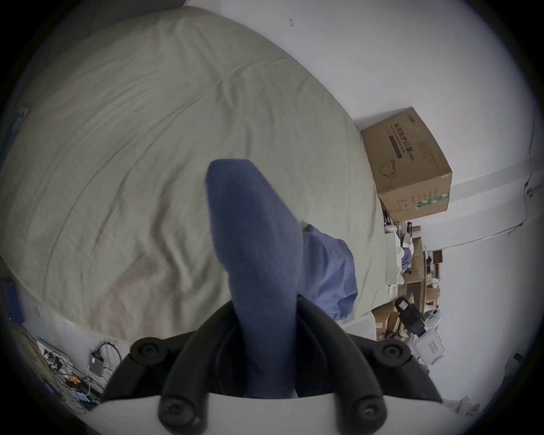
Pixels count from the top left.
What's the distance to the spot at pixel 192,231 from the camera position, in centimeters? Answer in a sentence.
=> The distance between the lens and the spot at pixel 192,231 is 17.4 centimeters.
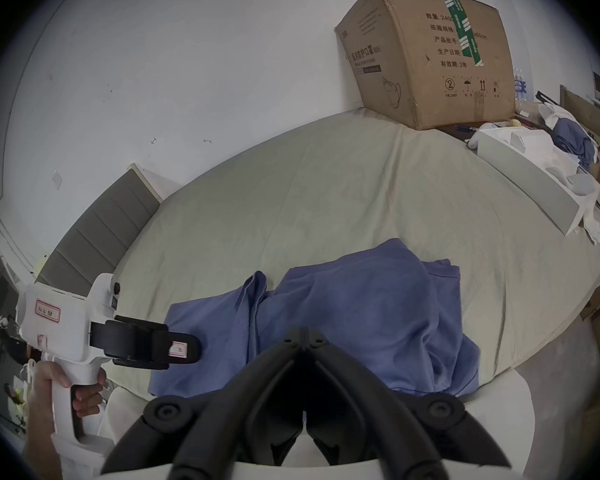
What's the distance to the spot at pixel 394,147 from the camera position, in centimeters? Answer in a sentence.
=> The distance between the lens and the spot at pixel 394,147 is 43.3 centimeters.
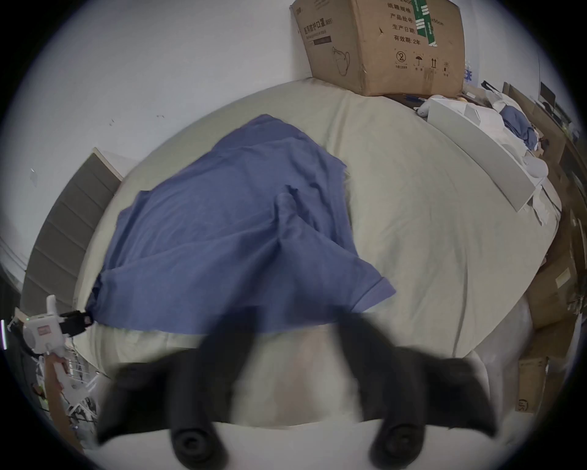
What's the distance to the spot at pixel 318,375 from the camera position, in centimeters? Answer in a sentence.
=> The distance between the lens and the spot at pixel 318,375 is 11.7 centimeters.
